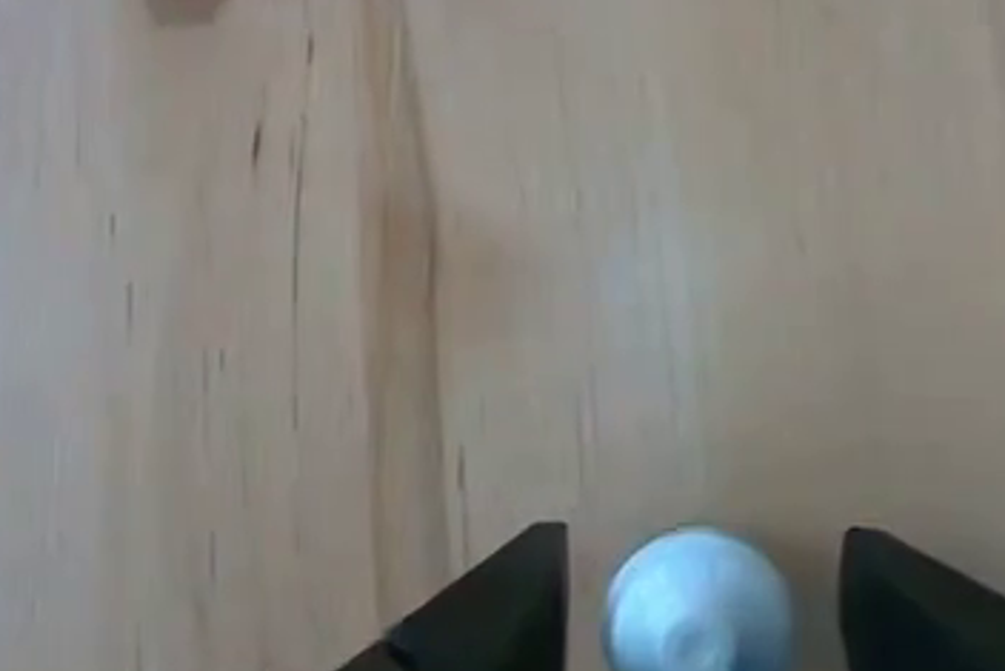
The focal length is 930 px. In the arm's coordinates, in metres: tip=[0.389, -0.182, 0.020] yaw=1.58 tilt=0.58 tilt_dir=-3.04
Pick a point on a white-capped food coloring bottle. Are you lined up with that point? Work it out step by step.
White-capped food coloring bottle: at (698, 618)
Spot straight below the gripper: (723, 575)
Offset right in the image ≈ -0.003 m
Offset up in the image ≈ -0.006 m
Image right, in the arm's axes = (cos(yaw), sin(yaw)) = (cos(1.58), sin(1.58)) = (-0.009, 1.000)
Image up, in the arm's axes = (-sin(yaw), cos(yaw)) = (-1.000, -0.009)
Move = offset right × image right + offset up × image up = -0.003 × (-0.009, 1.000) + (-0.006) × (-1.000, -0.009) = (0.006, -0.003) m
New position = tip + move = (0.389, -0.182) + (0.006, -0.003) = (0.395, -0.185) m
Distance to move = √(0.006² + (-0.003)²) = 0.007 m
Lined up (within 0.02 m)? 0.007 < 0.02, so yes
